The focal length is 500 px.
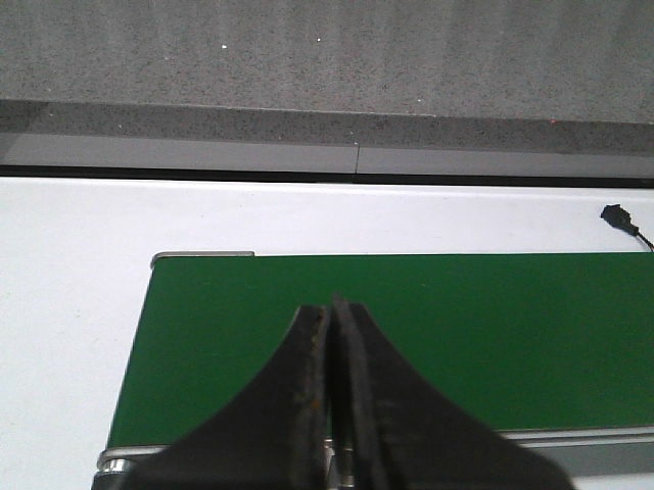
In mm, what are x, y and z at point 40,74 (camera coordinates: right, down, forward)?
(-311, -160, 546)

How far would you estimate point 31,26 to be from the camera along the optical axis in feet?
2.110

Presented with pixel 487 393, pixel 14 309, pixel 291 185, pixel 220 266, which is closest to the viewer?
pixel 487 393

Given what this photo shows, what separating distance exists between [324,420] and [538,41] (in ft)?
2.446

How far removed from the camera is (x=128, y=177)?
579 mm

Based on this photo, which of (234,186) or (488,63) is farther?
(488,63)

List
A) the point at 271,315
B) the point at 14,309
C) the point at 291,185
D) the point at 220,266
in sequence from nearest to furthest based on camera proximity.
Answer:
1. the point at 271,315
2. the point at 220,266
3. the point at 14,309
4. the point at 291,185

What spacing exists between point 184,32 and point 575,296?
1.828ft

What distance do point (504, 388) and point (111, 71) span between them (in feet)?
1.658

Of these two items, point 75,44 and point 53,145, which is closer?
point 53,145

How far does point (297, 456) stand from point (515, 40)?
0.754 m

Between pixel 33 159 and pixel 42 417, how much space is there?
31.7cm

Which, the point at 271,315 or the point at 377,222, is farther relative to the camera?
the point at 377,222

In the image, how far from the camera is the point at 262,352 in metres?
0.336

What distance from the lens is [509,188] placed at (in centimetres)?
60.5

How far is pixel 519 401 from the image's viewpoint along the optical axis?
32.0cm

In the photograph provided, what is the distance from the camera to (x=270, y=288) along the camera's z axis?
37.7 cm

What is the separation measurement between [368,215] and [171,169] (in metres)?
0.234

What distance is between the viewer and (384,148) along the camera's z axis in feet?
1.871

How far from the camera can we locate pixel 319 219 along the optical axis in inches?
21.39

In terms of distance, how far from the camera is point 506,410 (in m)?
0.315

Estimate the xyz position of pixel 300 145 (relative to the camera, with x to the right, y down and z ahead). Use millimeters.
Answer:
(-30, -86, 560)

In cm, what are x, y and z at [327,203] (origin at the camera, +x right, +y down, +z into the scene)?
(-0.1, -2.1, 56.5)
